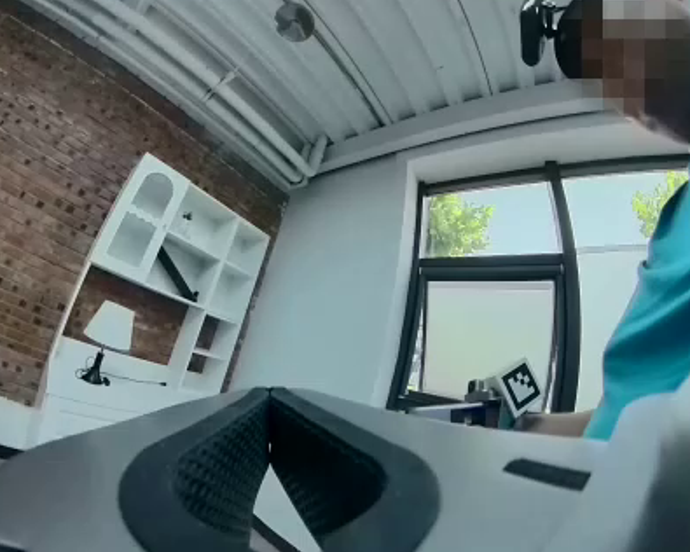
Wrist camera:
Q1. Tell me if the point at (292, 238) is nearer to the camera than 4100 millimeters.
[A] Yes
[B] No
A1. [A] Yes

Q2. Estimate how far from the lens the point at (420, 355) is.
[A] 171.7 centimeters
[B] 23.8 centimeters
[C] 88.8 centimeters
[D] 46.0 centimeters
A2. [A] 171.7 centimeters

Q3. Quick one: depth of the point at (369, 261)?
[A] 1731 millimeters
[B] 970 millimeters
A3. [A] 1731 millimeters

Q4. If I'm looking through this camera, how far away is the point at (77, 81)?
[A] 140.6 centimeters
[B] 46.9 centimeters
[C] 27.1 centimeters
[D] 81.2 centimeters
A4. [D] 81.2 centimeters

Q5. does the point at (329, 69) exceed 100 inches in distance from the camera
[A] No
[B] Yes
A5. [A] No

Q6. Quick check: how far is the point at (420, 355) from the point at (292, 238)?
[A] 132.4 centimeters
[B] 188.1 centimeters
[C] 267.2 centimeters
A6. [A] 132.4 centimeters

